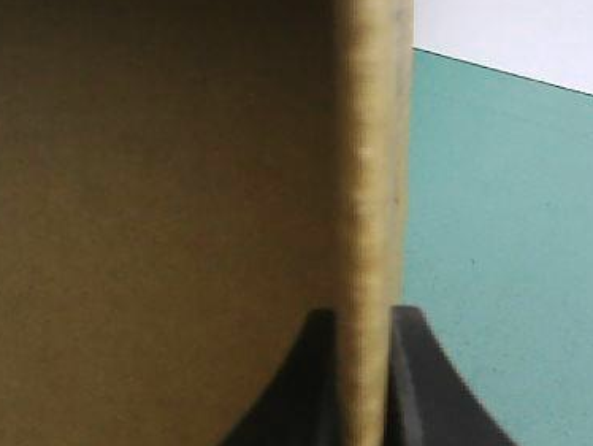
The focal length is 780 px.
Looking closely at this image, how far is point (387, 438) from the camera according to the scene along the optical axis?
94 mm

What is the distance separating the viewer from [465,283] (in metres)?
0.59

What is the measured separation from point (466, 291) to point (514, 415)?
0.10 m

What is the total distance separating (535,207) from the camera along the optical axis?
2.055ft

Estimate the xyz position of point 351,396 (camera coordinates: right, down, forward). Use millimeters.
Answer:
(6, 20, 92)

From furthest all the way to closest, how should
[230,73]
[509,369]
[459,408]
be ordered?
1. [509,369]
2. [230,73]
3. [459,408]

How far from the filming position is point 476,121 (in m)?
0.68

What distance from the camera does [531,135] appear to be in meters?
0.67

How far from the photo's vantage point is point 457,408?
0.09 metres

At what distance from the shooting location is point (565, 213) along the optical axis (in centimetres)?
62.2

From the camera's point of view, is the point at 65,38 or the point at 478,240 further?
the point at 478,240

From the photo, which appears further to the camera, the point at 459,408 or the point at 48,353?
the point at 48,353

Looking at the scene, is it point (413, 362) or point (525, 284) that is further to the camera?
point (525, 284)

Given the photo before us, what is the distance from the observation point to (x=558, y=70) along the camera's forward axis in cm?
70.5

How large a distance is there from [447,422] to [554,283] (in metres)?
0.53

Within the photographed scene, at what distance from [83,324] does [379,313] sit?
0.13 m

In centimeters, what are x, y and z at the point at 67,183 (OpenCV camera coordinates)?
(-5.5, -1.0, 19.6)

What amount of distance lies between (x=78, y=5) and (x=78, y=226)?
2.09 inches

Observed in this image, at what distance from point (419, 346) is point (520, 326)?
0.49 metres

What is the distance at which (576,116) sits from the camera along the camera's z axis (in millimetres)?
680

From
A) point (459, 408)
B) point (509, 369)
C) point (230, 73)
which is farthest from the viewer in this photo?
point (509, 369)

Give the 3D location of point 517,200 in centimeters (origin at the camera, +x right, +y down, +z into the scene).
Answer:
(18.1, -1.8, 63.1)

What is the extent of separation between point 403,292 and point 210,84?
0.43m
